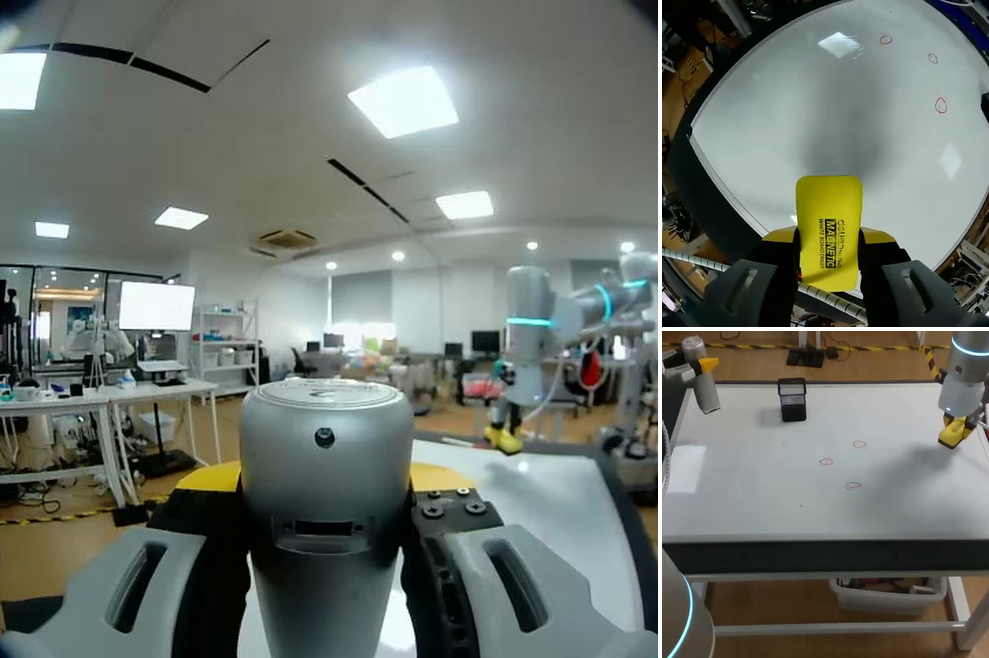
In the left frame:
Input: The spot at pixel (448, 183) is how far from the camera? No need to be exact. Tell me briefly.
Output: I'd estimate 2.6 m.
Input: The spot at pixel (451, 344) is how far from the camera? No need to be exact. Tell me briefly.
Output: I'd estimate 4.7 m.
Input: The spot at pixel (94, 272) is how far from the camera? No need to be exact. Tell me briefly.
Output: I'd estimate 4.0 m.
